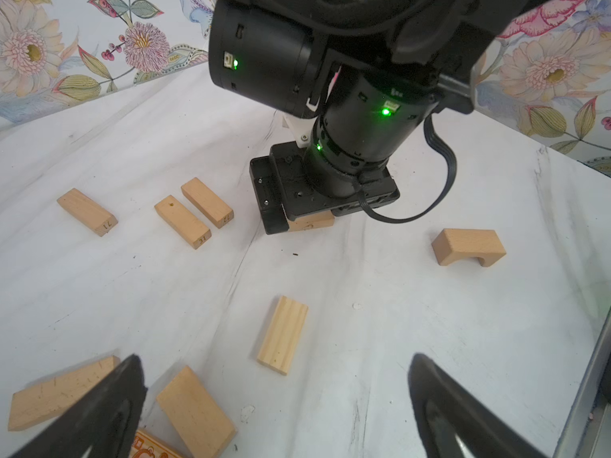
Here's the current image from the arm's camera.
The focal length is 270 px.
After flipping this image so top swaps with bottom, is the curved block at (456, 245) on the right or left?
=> right
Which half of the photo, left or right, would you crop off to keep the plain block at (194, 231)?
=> right
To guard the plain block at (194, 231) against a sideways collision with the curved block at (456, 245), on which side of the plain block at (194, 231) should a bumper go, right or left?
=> right
